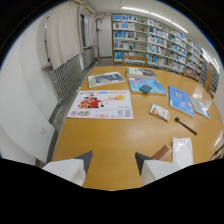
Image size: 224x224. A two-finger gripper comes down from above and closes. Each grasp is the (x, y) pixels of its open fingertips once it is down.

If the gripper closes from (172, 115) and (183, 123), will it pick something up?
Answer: No

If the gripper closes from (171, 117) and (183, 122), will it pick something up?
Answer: Yes

